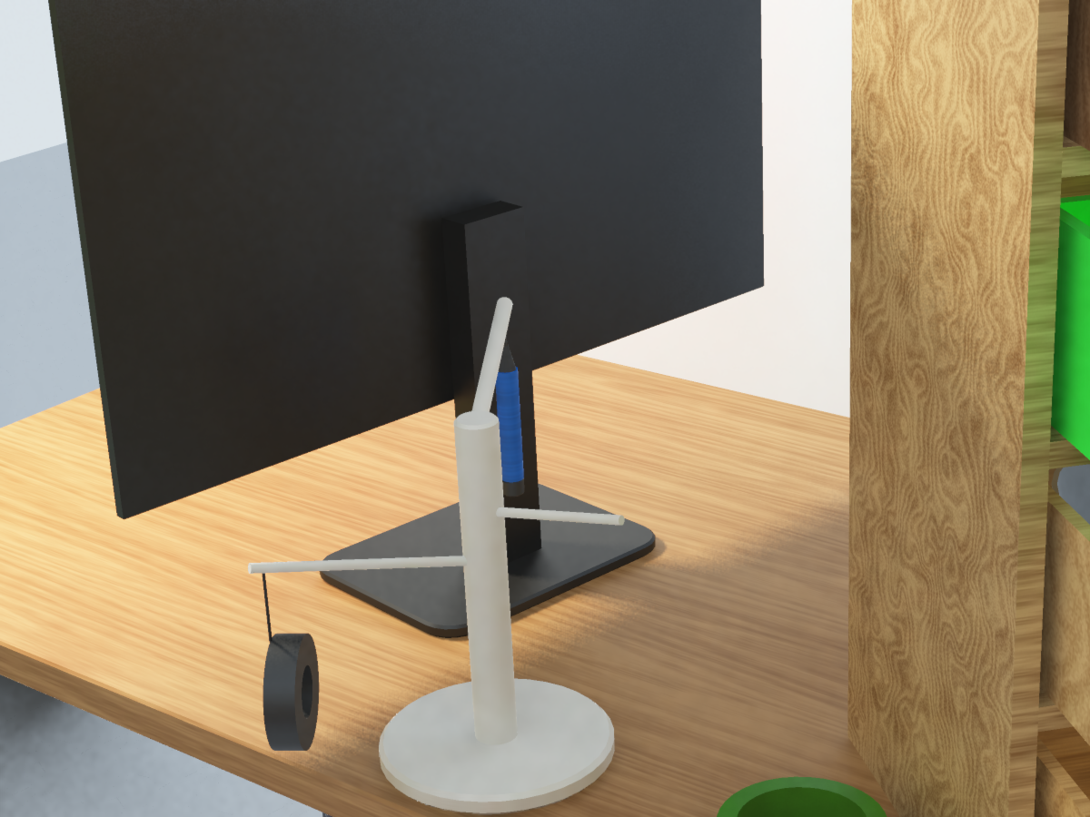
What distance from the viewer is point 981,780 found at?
3.762 ft

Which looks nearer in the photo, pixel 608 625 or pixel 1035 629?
pixel 1035 629

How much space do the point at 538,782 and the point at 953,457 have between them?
0.355 meters

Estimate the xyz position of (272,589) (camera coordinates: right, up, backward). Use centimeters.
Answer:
(-20.5, -13.6, -162.0)

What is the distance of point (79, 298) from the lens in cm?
484.6

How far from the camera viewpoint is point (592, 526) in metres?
1.674

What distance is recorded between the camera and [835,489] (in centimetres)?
174.0

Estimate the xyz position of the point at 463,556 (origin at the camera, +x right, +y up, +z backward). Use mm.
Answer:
(-50, -91, -1327)

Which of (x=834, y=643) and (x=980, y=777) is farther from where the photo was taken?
(x=834, y=643)

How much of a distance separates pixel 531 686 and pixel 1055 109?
23.96 inches

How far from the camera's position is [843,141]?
5.880 feet

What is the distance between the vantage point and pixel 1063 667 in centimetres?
107.8

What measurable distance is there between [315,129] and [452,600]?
0.361 metres

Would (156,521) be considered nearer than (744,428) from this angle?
Yes

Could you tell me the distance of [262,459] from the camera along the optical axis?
1472mm

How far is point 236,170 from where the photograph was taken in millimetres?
1398

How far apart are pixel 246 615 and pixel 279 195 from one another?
33.4 centimetres
